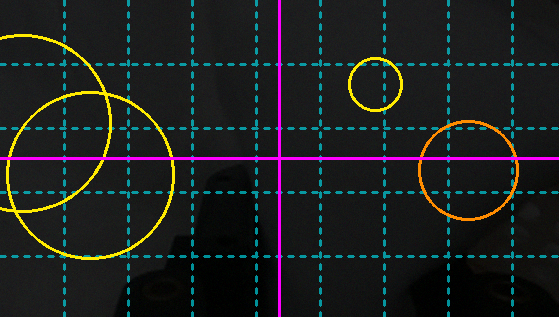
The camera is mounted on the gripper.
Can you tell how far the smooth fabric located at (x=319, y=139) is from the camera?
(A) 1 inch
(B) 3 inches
(B) 3 inches

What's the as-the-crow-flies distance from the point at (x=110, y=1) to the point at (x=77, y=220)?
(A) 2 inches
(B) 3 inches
(A) 2 inches

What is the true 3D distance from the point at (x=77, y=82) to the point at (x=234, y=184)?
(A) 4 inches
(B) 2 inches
(B) 2 inches

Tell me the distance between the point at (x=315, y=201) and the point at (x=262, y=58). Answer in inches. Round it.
1 inch.

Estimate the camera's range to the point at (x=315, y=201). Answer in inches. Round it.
3 inches.

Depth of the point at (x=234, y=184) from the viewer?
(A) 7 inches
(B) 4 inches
(B) 4 inches

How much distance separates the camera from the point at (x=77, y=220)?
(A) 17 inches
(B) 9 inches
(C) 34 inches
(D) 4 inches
(D) 4 inches

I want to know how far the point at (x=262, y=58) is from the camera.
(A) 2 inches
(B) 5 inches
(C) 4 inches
(C) 4 inches

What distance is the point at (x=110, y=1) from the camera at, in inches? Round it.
5 inches.

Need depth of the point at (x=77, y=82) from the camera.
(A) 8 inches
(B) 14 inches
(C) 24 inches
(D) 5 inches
(D) 5 inches

